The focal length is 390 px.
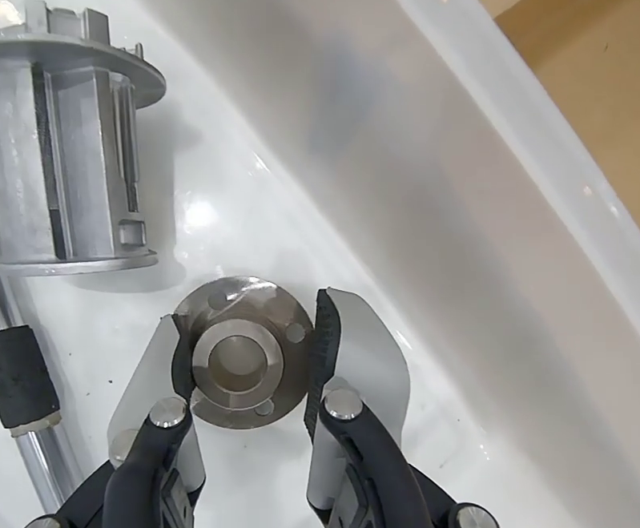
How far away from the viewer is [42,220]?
9.8 centimetres

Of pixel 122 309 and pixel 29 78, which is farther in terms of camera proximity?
pixel 122 309

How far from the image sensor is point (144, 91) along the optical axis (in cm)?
12.0

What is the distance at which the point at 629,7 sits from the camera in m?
0.167

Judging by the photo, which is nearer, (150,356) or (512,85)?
(512,85)

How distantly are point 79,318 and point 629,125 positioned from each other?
235 millimetres

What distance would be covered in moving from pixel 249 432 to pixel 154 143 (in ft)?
0.373

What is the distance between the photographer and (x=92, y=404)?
135 mm

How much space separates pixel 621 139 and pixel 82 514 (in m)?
0.223

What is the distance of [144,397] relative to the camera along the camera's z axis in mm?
88

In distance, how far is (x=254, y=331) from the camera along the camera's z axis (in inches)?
4.51

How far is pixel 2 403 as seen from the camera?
117mm

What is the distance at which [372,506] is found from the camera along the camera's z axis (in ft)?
0.214

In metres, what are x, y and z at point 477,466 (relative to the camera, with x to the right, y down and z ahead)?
(0.064, 0.084, 0.153)

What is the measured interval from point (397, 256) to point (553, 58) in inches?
4.10

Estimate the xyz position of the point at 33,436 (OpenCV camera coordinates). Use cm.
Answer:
(-10.5, 6.2, 12.4)

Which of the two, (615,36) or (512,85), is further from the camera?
(615,36)
